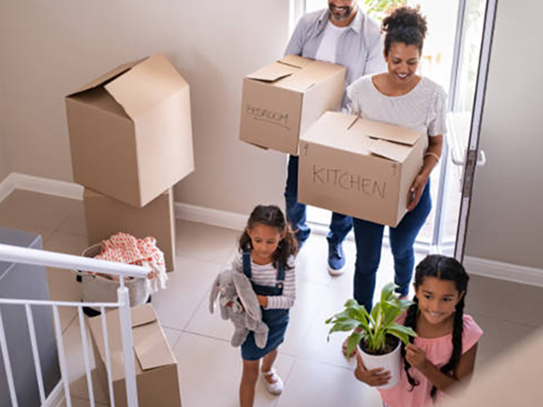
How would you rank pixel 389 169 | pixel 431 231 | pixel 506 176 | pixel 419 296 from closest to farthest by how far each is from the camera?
1. pixel 419 296
2. pixel 389 169
3. pixel 506 176
4. pixel 431 231

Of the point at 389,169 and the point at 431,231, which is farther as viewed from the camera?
the point at 431,231

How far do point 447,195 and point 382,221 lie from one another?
2.53 ft

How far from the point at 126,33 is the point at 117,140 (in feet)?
2.21

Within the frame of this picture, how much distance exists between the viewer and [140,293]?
317 centimetres

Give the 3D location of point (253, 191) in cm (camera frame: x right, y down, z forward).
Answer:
(-9, -6, 378)

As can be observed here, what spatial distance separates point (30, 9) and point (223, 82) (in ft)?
3.31

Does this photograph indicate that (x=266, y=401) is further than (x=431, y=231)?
No

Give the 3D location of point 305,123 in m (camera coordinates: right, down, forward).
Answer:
(0.13, -0.30, 2.91)

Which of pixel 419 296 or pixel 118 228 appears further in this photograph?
pixel 118 228

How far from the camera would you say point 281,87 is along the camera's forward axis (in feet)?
9.47

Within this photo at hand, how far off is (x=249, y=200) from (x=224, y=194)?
0.14 metres

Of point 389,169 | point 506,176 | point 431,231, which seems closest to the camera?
point 389,169

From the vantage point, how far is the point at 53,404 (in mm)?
2828

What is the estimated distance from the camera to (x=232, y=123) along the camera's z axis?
11.9 feet

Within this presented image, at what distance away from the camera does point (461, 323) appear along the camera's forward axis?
211cm

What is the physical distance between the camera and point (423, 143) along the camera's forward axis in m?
2.67

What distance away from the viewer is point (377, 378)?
2.16m

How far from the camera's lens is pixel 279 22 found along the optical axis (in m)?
3.33

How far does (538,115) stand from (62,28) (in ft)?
7.22

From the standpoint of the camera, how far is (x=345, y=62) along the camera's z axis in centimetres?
307

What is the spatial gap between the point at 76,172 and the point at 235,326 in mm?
1265

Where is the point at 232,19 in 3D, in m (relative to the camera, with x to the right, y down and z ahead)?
(-0.17, -0.81, 3.39)
